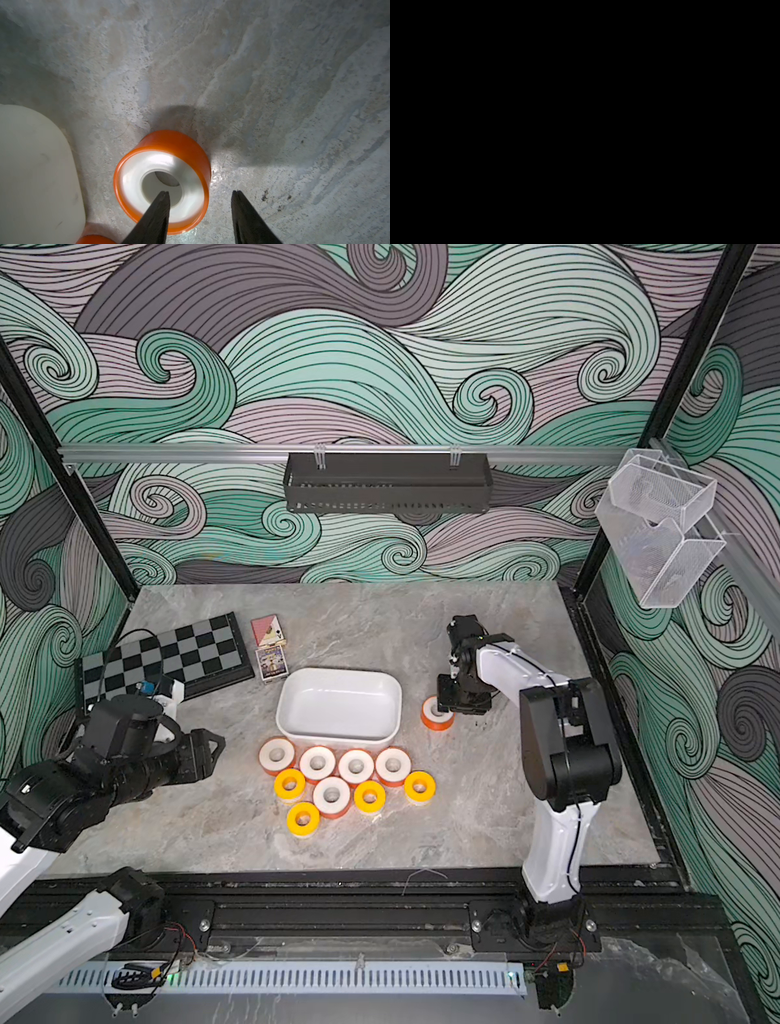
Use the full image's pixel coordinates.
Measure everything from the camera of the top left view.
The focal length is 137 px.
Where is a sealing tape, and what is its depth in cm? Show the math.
Pixel: (166, 145)
Endpoints: (118, 162), (209, 197)
Apparent size = √((209 - 118)² + (197 - 162)²) = 97 px
Physical size ≈ 6.6 cm
Distance from the camera = focal length · physical size / apparent size = 137 · 6.6 / 97 = 9.3 cm
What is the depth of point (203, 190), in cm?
9.3
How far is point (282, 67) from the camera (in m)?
0.091
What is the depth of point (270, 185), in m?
0.115
